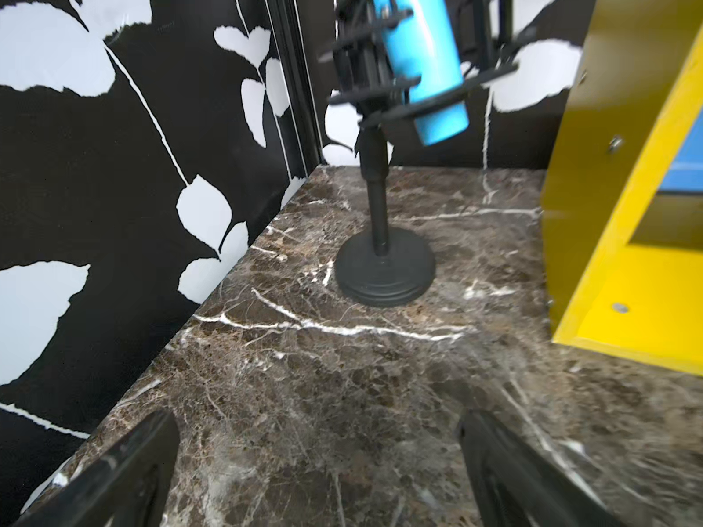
Wrist camera view: which way, up or down, to aim the gripper at the bright blue cylindrical toy microphone located at [420, 42]?
Options: down | up

up

How far laterally do the gripper fingers have to travel to be aligned with the black round-based stand located at [385, 266]?
Options: left 2.8 in | right 2.8 in

right 2.8 in

Lateral shift needed to align the end effector with the bright blue cylindrical toy microphone located at [420, 42]?
Options: right 2.0 in | left 2.0 in

right 2.0 in

